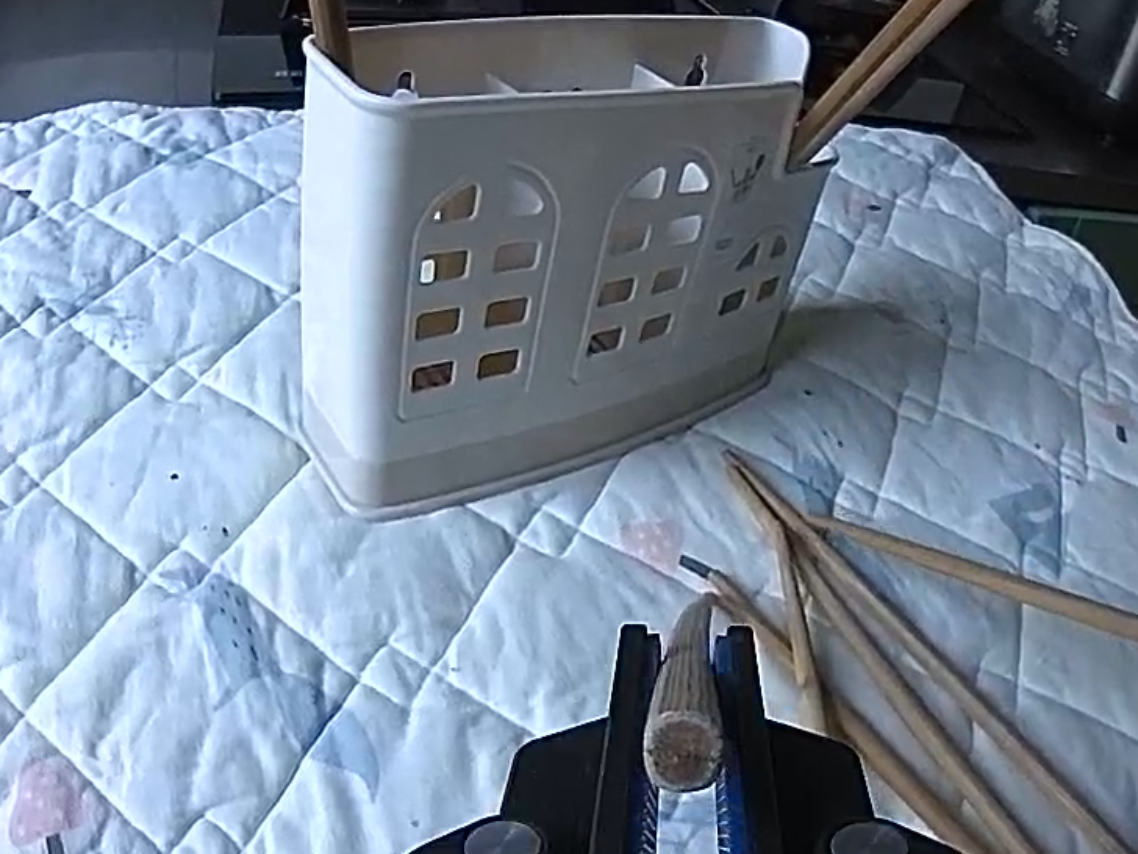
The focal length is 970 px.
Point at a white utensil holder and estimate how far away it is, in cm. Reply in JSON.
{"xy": [544, 236], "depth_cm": 27.7}
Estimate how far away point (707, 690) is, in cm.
10.6
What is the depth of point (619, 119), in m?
0.27
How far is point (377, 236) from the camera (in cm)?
24.6
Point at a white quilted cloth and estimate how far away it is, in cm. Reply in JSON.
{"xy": [58, 646], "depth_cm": 23.5}
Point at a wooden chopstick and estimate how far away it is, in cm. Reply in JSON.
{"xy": [840, 104], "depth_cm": 30.7}
